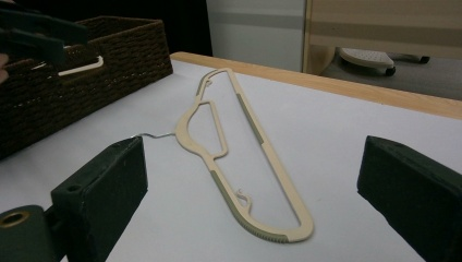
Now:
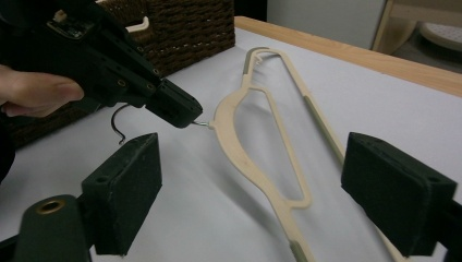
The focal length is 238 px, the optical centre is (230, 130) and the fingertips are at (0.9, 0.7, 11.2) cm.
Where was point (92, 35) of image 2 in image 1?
[58, 73]
